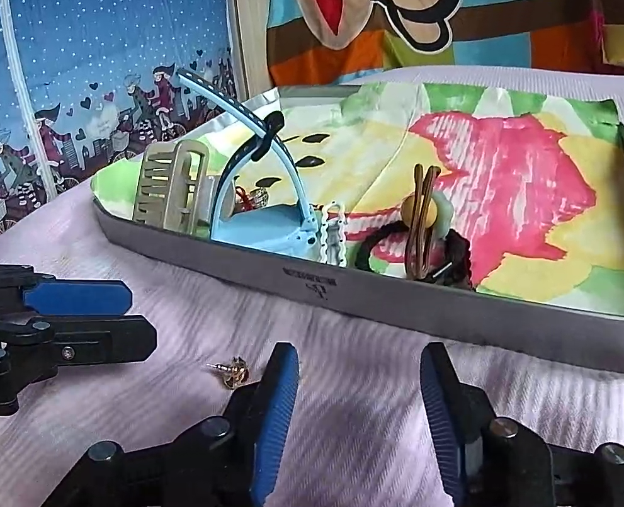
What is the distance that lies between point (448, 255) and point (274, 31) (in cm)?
146.1

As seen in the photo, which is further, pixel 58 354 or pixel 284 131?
pixel 284 131

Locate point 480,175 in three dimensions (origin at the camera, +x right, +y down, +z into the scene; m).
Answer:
(0.116, -0.055, 0.247)

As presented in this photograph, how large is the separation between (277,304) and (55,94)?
2.851ft

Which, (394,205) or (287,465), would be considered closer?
(287,465)

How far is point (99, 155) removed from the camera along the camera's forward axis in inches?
33.12

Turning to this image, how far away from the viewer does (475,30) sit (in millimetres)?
1161

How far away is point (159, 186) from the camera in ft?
0.681

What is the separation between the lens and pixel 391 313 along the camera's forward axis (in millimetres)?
150

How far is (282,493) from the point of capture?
0.109 metres

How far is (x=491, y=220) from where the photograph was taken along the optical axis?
202mm

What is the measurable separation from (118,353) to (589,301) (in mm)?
202

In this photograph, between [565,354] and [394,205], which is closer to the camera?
[565,354]

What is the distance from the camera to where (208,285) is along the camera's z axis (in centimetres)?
20.6

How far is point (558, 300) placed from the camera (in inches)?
5.79

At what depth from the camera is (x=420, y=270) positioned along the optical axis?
178 mm

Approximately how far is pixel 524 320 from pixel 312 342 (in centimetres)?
8.9

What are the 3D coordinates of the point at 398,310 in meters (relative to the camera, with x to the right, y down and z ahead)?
(0.033, 0.022, 0.147)

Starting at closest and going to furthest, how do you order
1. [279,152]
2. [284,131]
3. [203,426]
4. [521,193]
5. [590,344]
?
[203,426]
[590,344]
[279,152]
[521,193]
[284,131]

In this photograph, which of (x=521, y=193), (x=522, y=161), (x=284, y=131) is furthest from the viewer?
(x=284, y=131)

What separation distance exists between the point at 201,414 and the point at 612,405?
15.6 centimetres

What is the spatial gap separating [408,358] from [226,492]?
0.323 ft

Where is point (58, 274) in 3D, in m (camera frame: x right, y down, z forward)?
(-0.166, 0.013, 0.212)
